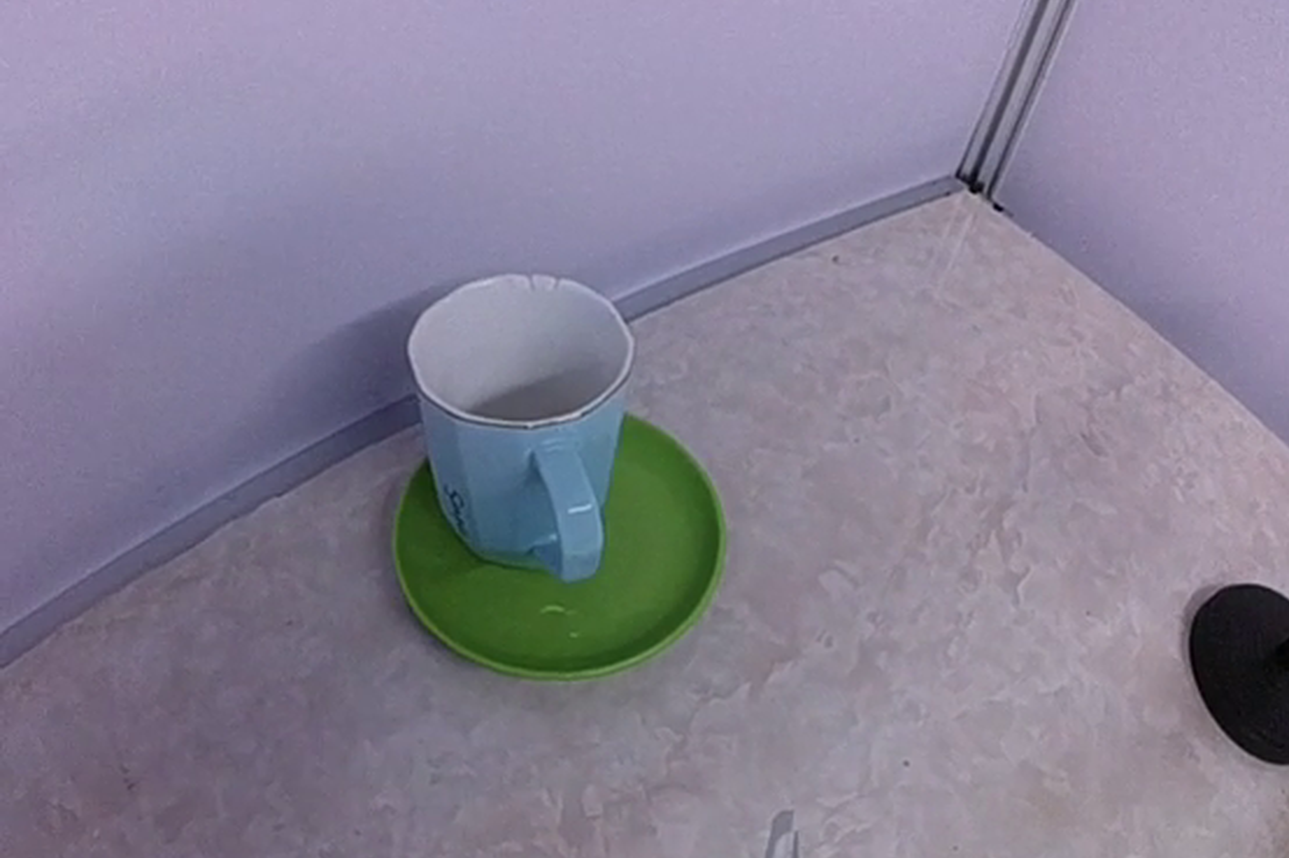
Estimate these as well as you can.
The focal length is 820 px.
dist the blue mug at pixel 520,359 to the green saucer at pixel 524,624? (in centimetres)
11.2cm.
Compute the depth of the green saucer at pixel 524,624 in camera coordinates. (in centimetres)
34.4cm.
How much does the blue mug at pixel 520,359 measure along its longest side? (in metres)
0.116m.
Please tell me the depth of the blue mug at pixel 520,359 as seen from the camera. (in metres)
0.326m.
